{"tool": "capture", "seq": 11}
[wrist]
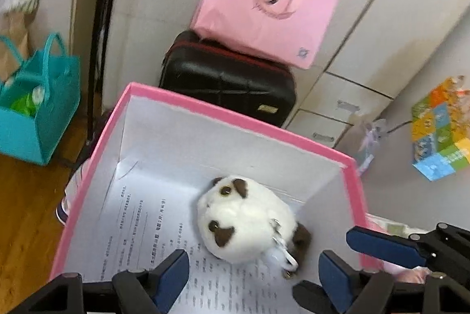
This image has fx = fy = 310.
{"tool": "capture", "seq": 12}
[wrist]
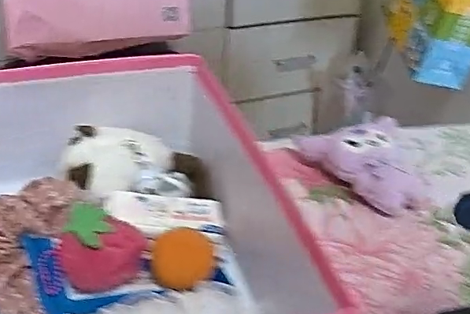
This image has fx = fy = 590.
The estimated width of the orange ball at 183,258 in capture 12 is 1.6 in.
